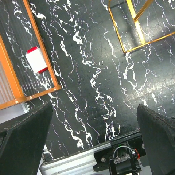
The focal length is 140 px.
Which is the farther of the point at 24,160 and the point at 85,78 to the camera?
the point at 85,78

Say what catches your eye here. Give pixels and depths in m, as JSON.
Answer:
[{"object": "counter", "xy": [101, 73], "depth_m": 0.461}]

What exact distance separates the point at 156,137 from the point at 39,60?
1.420 ft

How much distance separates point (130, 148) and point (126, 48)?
32.5 centimetres

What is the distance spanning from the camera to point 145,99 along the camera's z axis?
453 millimetres

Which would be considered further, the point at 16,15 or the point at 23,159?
the point at 16,15

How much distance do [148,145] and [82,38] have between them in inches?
15.94

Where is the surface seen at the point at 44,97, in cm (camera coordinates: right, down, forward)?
(-14.6, 3.4, 49.7)

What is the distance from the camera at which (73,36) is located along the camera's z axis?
45.9cm

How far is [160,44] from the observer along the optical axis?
0.427 meters

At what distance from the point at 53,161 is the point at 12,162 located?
1.664 ft

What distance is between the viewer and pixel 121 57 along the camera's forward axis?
1.467ft

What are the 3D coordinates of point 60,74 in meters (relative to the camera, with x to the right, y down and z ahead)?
(-0.089, -0.044, 0.480)

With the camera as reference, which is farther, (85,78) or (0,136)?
(85,78)

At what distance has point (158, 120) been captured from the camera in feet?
0.310

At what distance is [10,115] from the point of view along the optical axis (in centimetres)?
48.5

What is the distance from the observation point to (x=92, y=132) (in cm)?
49.1

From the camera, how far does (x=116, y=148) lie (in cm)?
46.9
